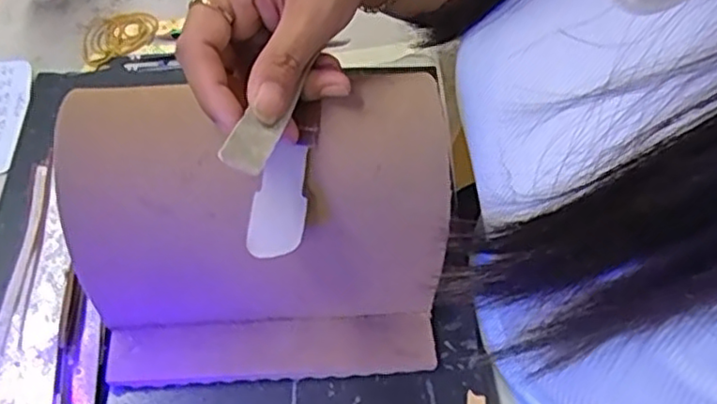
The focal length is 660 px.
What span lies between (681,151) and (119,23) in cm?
51.6

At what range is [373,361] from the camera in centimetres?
37.5

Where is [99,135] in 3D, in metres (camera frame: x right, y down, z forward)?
(-0.124, -0.032, 0.316)

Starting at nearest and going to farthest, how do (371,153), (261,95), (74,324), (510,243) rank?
(510,243), (261,95), (371,153), (74,324)

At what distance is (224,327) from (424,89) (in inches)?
6.98

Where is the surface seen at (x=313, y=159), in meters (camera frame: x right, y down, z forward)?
(-0.021, -0.020, 0.309)

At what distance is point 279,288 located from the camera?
35.6 cm

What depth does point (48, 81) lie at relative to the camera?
1.591 feet

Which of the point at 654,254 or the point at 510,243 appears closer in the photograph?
the point at 654,254

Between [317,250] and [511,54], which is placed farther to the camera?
[317,250]

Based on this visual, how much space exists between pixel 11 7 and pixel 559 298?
22.13 inches

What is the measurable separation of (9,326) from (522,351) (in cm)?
27.8

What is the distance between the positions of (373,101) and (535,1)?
8.7cm

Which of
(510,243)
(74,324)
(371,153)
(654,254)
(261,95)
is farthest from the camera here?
(74,324)

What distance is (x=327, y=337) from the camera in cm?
37.8

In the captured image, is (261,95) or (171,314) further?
(171,314)

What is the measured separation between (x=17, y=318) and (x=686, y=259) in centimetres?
33.3

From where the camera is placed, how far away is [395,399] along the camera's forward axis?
1.215ft

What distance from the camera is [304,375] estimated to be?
373 millimetres

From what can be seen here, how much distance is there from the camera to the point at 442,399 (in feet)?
1.22

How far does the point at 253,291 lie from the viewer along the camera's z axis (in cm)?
35.9

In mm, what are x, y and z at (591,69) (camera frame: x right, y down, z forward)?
(85, -48, 240)

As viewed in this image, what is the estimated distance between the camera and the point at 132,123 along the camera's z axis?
322 mm
